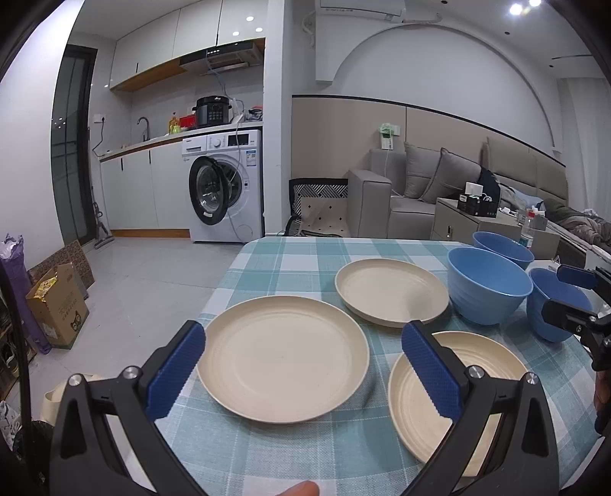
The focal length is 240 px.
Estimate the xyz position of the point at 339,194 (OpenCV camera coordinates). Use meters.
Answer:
(0.329, -0.547, 2.099)

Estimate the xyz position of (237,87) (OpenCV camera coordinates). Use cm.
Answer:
(-63.5, -159.2, 176.7)

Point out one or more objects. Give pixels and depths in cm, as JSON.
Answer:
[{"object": "teal-and-white checked tablecloth", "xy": [306, 260], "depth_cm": 51.6}, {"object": "round cream plastic plate", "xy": [283, 353], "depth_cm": 27.1}]

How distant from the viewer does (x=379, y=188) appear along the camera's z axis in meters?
1.30

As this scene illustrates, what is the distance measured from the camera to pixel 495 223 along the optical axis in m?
0.72

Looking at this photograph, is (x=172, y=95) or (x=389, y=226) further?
(x=172, y=95)

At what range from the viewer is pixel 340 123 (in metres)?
1.84

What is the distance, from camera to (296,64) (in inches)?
63.95

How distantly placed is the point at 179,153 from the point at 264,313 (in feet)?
5.88

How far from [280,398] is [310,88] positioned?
2.27 metres

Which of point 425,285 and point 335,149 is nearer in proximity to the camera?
point 425,285

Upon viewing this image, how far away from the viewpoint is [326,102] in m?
1.77

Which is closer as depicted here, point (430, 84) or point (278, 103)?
point (278, 103)

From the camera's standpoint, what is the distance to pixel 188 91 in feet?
5.84

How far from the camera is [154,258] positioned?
153.9 cm

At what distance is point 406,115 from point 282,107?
1170mm

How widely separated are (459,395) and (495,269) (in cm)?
41.3

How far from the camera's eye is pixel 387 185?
4.221 ft
